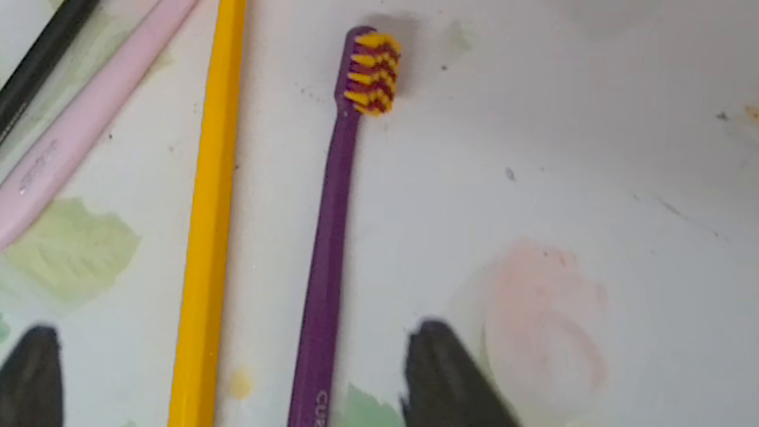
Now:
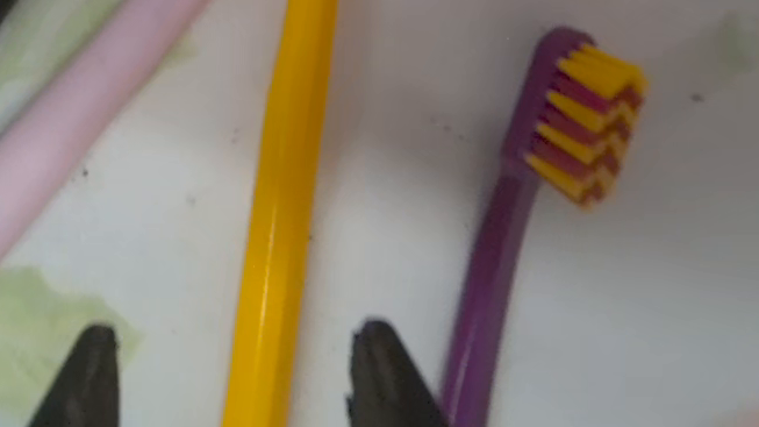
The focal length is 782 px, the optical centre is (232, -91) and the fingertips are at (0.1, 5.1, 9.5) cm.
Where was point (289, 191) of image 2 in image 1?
[221, 142]
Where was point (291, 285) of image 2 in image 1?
[224, 200]
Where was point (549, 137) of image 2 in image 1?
[353, 78]
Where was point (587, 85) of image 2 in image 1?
[367, 45]
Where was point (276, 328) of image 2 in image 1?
[216, 227]
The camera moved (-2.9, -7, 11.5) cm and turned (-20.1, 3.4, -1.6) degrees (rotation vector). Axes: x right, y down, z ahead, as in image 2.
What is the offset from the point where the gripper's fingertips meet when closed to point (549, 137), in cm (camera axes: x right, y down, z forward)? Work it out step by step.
Match in image 1: (353, 78)
Lens distortion: small
Without the rotation = (353, 78) rotated by (20.1, -3.4, 1.6) degrees = (303, -197)
Shift in y = -197 - 137 = -334 px
Pixels from centre = -197 - (-91) = -106 px
Depth = (focal length × move down - pixels from centre × move ahead) / shift = (782 × (-7) - (-106) × 11.5) / (-334) = (-5474 - (-1219)) / (-334) = -4255 / (-334) = 12.7 cm
Right of the camera ≈ 5.1 cm
Down from the camera ≈ 3.5 cm
From the fingertips = (right, down, depth) - fingertips = (5.1, 3.5, 12.7) - (0.1, 5.1, 9.5) = (5.0, -1.6, 3.2) cm
If I closed now, would that point be between the fingertips? no
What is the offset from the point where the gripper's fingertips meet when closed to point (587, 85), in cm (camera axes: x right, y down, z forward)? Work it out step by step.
Match in image 1: (367, 45)
Lens distortion: small
Without the rotation = (367, 45) rotated by (20.1, -3.4, 1.6) degrees = (319, -229)
Shift in y = -229 - 85 = -314 px
Pixels from centre = -229 - (-91) = -138 px
Depth = (focal length × move down - pixels from centre × move ahead) / shift = (782 × (-7) - (-138) × 11.5) / (-314) = (-5474 - (-1587)) / (-314) = -3887 / (-314) = 12.4 cm
Right of the camera ≈ 5.6 cm
Down from the camera ≈ 2.6 cm
From the fingertips = (right, down, depth) - fingertips = (5.6, 2.6, 12.4) - (0.1, 5.1, 9.5) = (5.5, -2.5, 2.9) cm
If I closed now, would that point be between the fingertips? no
